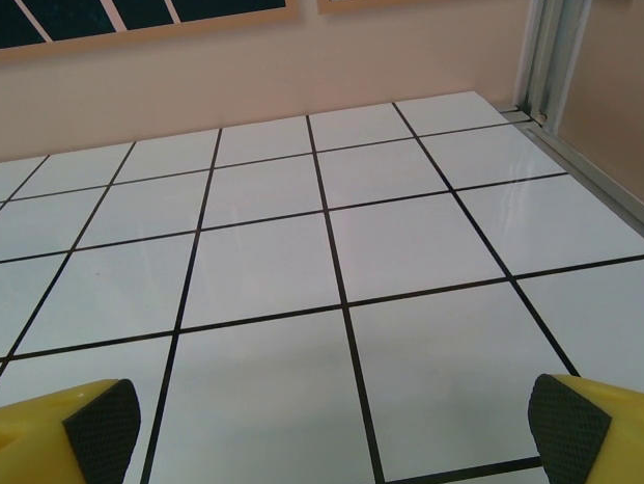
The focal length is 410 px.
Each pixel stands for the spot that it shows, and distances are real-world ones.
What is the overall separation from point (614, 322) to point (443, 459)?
121mm

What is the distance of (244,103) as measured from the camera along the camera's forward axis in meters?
0.464

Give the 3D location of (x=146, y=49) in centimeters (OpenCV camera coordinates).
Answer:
(-17.9, -19.7, 42.0)

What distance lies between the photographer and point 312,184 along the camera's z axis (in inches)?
13.89

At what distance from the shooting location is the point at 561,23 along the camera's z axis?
407 mm

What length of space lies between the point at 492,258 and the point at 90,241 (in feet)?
0.977

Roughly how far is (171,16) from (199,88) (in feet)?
0.238

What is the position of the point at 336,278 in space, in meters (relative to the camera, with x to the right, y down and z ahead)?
(0.009, 0.023, 0.260)

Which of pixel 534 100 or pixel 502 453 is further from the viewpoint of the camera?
pixel 534 100

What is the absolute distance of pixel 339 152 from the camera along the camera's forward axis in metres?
0.393

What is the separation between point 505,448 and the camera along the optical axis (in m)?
0.169

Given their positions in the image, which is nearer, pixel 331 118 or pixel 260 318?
pixel 260 318

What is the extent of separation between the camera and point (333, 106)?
47.7 centimetres

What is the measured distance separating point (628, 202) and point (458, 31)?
253mm

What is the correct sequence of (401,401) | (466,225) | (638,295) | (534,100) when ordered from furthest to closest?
1. (534,100)
2. (466,225)
3. (638,295)
4. (401,401)

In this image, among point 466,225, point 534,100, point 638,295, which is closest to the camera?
point 638,295

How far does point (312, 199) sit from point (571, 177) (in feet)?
0.675

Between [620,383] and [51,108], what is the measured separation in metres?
0.547

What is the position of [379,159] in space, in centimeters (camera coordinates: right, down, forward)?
(5.2, -7.5, 37.4)

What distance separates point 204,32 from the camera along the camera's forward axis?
1.364ft

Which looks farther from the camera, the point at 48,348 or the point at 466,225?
the point at 466,225

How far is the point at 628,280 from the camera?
0.231 meters

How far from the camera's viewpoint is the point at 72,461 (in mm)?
71
